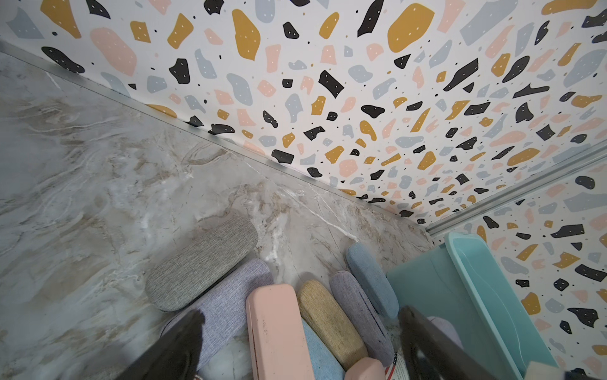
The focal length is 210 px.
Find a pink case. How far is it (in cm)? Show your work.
Position in the image: (281, 360)
Opposite edges: (249, 337), (303, 331)
Span in the image = sqrt((303 - 249)**2 + (337 - 331)**2) = 54 px
True span ~ 7.1 cm
Distance = focal length * true span / span in the image = 210 * 7.1 / 54 = 27.6 cm
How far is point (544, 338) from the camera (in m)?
0.539
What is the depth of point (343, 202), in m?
0.569
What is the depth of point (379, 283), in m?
0.445
